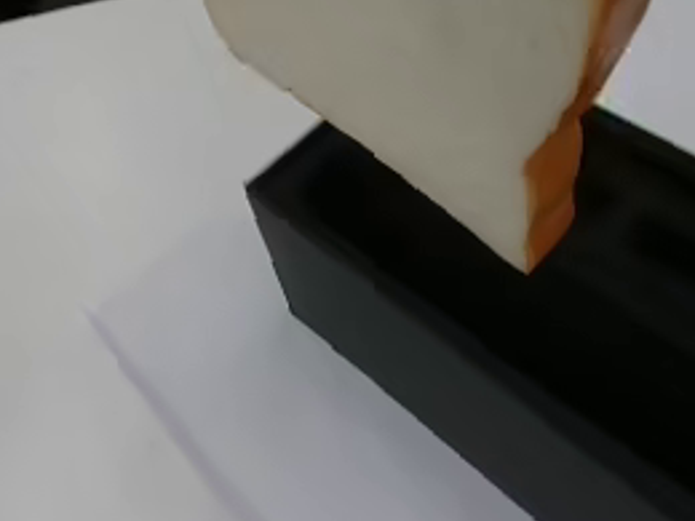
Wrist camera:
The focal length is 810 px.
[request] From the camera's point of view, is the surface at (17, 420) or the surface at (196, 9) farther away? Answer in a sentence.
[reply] Between the surface at (196, 9) and the surface at (17, 420), the object deeper in the scene is the surface at (196, 9).
